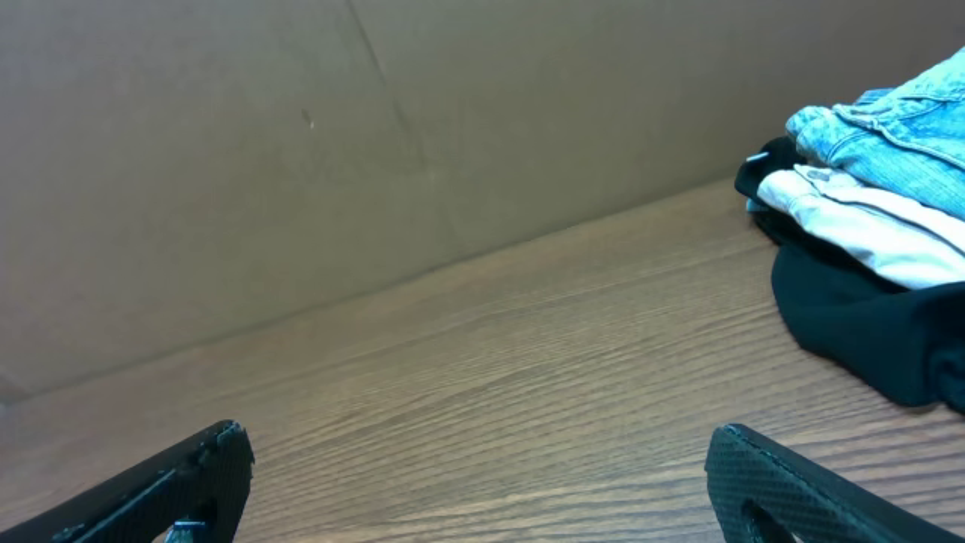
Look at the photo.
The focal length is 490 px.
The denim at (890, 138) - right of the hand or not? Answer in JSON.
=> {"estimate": true}
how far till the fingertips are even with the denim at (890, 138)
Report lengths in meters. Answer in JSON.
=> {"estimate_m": 0.295}
